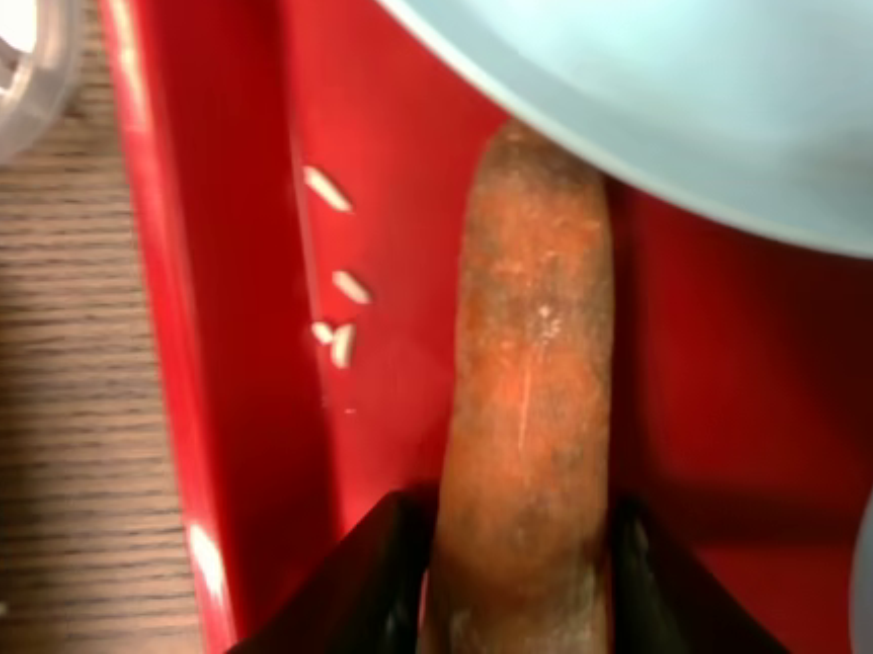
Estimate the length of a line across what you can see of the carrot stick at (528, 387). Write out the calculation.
Real size ≈ 1.9 cm
Opposite edges: (455, 386), (611, 389)
Apparent size = √((611 - 455)² + (389 - 386)²) = 156 px
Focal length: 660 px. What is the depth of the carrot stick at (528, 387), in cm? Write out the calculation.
Depth = focal length · real size / apparent size = 660 · 1.9 / 156 = 8.0 cm
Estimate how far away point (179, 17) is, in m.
0.073
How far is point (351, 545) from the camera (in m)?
0.075
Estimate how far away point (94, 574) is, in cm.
10.0
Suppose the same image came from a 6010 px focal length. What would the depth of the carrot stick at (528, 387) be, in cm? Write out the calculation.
Depth = focal length · real size / apparent size = 6010 · 1.9 / 156 = 73.2 cm
